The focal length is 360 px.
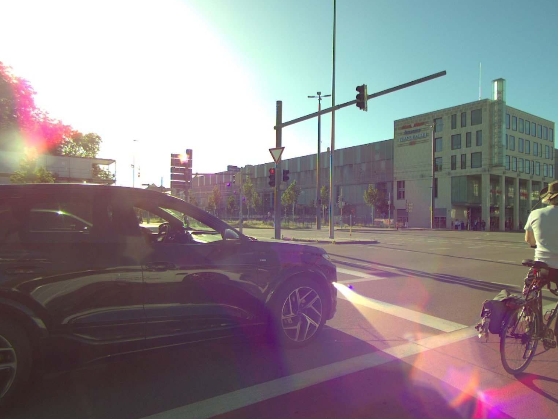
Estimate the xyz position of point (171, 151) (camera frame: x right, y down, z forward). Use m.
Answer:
(-9.76, -5.03, 32.18)

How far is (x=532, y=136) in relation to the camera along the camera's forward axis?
237 ft

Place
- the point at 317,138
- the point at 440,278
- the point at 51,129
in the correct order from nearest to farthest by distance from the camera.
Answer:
1. the point at 440,278
2. the point at 317,138
3. the point at 51,129

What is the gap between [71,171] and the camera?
43.5 m

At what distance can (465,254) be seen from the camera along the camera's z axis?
43.6ft

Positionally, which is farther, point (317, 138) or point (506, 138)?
point (506, 138)

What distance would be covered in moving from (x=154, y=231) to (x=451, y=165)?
6989 cm

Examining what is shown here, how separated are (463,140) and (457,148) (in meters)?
1.60

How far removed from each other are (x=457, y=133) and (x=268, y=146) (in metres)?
59.1

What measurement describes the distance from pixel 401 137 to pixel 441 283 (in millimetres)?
70807

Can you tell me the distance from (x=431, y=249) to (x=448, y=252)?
974mm

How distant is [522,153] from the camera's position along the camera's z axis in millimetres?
69863

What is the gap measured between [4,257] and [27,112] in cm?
5517

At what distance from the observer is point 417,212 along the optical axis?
2791 inches

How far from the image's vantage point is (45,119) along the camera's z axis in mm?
49497

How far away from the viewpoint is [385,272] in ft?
28.7

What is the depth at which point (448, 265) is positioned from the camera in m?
10.4

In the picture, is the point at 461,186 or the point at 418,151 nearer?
the point at 461,186

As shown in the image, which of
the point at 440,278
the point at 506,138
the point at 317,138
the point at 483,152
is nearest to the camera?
the point at 440,278

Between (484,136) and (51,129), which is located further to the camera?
(484,136)

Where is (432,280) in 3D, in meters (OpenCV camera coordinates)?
(3.32, 1.48, 8.01)

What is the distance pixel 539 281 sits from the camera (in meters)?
3.86

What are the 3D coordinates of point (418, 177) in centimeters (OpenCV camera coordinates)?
(2663, -587, 7089)
